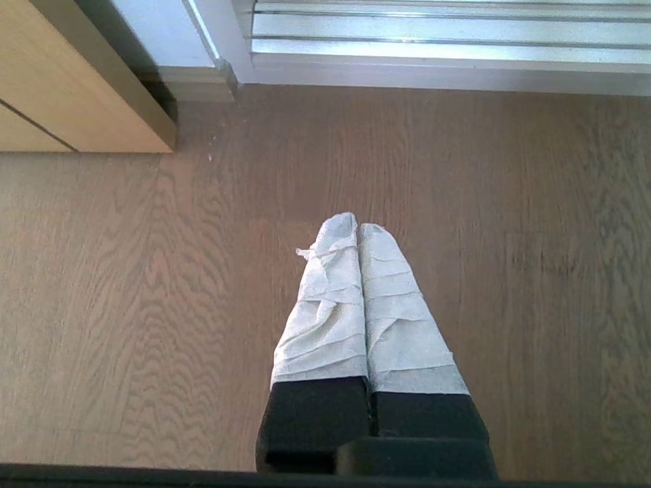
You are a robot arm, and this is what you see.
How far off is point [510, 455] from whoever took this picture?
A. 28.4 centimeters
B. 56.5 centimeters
B.
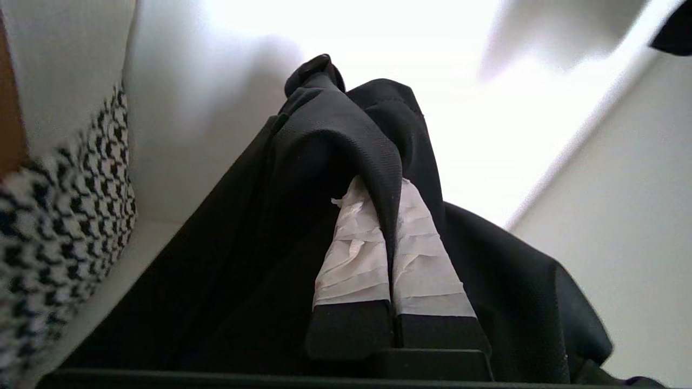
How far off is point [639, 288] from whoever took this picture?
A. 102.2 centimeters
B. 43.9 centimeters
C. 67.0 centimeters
B.
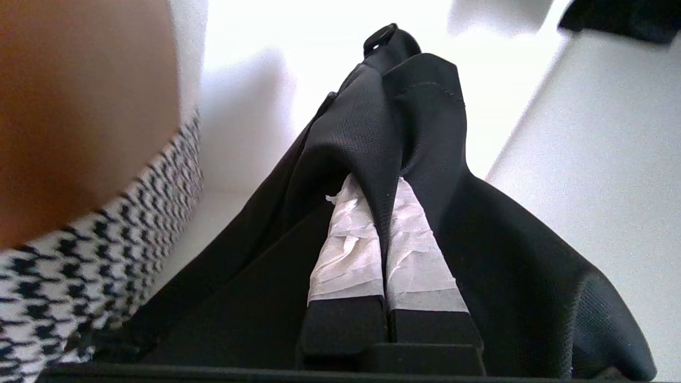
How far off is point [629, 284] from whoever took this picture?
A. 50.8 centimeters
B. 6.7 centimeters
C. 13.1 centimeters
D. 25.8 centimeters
A.
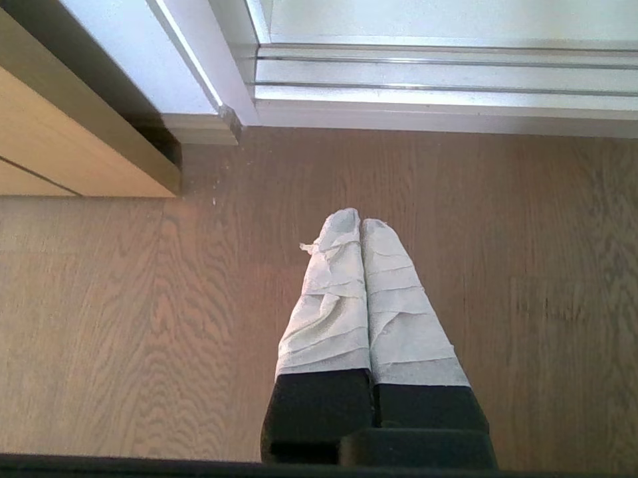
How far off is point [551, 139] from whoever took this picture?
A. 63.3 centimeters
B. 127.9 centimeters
A.
